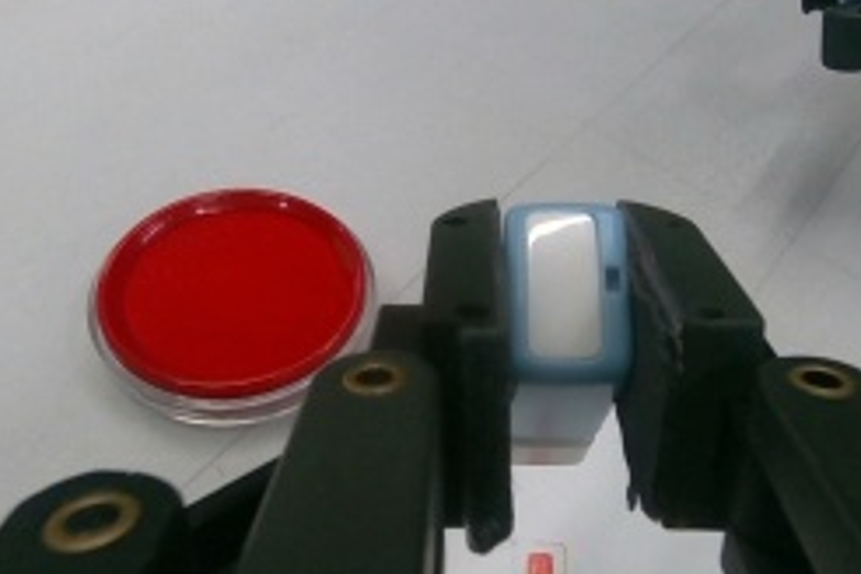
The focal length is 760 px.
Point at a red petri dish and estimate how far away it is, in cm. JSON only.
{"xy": [232, 281], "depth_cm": 22.2}
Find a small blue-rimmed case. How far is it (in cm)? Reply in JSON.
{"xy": [568, 281], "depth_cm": 10.2}
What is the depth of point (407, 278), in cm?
24.7
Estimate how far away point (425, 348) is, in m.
0.088
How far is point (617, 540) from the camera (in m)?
0.203
